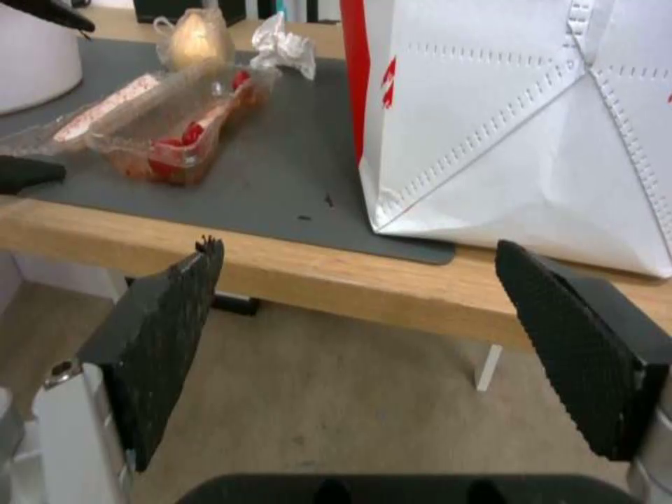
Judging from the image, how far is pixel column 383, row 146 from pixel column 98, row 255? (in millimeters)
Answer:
Somewhere around 227 mm.
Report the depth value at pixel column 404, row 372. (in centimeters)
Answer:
About 111.7 cm from the camera.
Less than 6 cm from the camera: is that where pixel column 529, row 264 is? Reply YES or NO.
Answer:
NO
